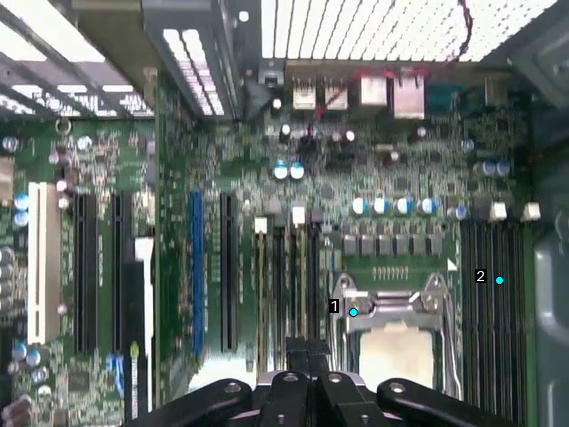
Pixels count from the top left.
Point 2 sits 21.0cm from the camera.
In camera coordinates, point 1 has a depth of 20.4cm.
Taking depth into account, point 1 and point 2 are 9.1cm apart.
